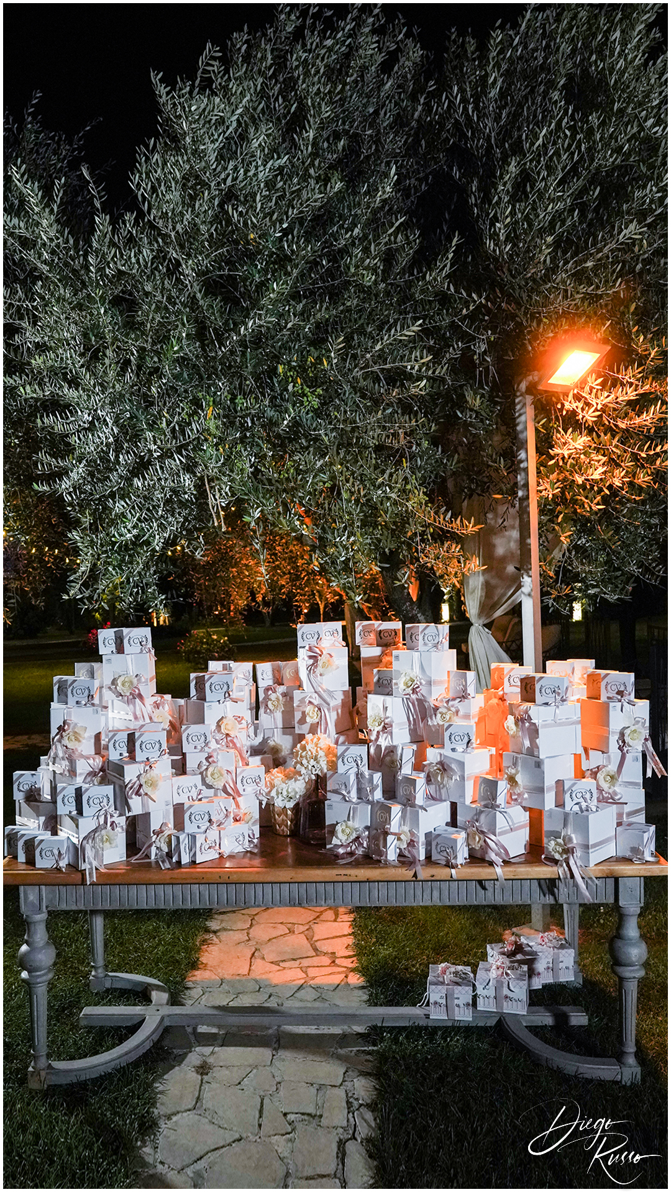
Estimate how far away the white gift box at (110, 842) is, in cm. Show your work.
Edges: (58, 833), (125, 833)
Real size ≈ 30.5 cm
Size in the image = 125 - 58 = 67 px
Focal length ≈ 750 px
Depth = focal length * real size / size in the image = 750 * 30.5 / 67 = 341.4 cm
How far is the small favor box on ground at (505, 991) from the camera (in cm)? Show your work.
Edges: (475, 987), (528, 988)
Real size ≈ 27.3 cm
Size in the image = sqrt((528 - 475)^2 + (988 - 987)^2) = 53 px
Depth = focal length * real size / size in the image = 750 * 27.3 / 53 = 386.3 cm
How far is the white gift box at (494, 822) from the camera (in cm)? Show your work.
Edges: (457, 825), (529, 825)
Real size ≈ 31.9 cm
Size in the image = 529 - 457 = 72 px
Depth = focal length * real size / size in the image = 750 * 31.9 / 72 = 332.3 cm
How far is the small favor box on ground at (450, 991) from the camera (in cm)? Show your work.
Edges: (450, 964), (450, 1019)
Real size ≈ 28.2 cm
Size in the image = 1019 - 964 = 55 px
Depth = focal length * real size / size in the image = 750 * 28.2 / 55 = 384.5 cm
